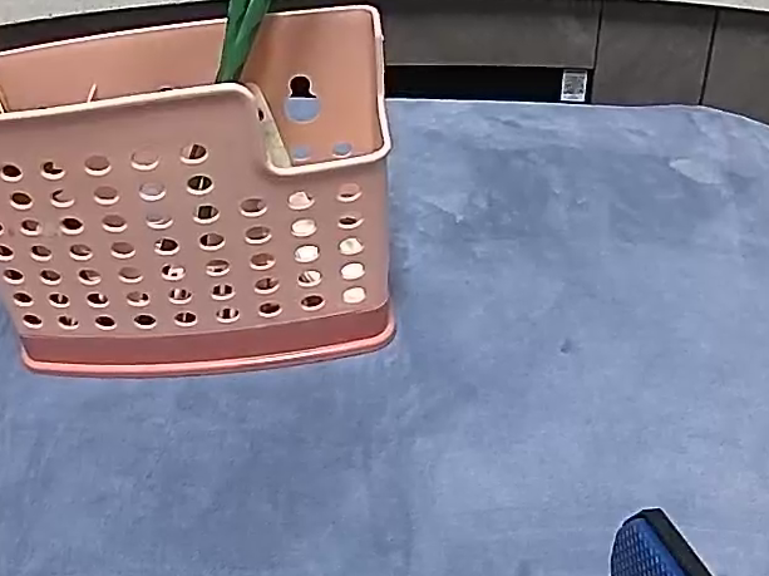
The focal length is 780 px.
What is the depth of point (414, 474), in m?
0.315
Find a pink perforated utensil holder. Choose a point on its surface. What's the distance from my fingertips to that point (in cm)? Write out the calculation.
Where the fingertips would meet: at (308, 525), depth ≈ 12.9 cm
Pink perforated utensil holder: at (139, 229), depth ≈ 30.9 cm
Ahead = object depth − fingertip depth = 30.9 − 12.9 = 18.0 cm
Right of the fingertips ≈ -6.6 cm
Down from the fingertips ≈ -7.0 cm
Straight-line distance = √(ahead² + right² + down²) = √(18.0² + (-6.6)² + (-7.0)²) = 20.4 cm
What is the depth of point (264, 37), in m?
0.314
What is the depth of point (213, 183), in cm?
29.6
